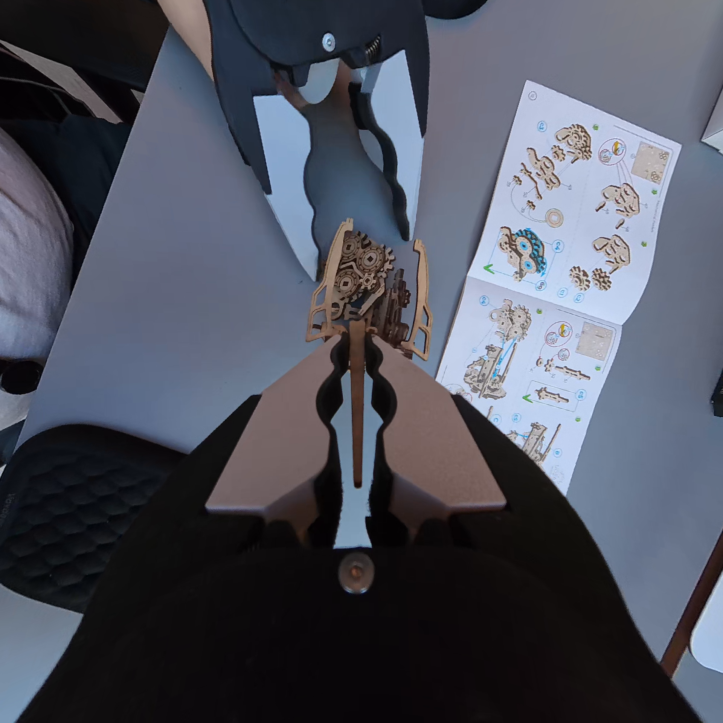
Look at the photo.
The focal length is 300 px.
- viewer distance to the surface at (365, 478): 0.246 m
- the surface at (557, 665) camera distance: 0.041 m
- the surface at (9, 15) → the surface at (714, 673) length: 0.920 m
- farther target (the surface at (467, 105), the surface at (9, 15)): the surface at (9, 15)
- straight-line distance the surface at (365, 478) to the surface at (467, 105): 0.298 m
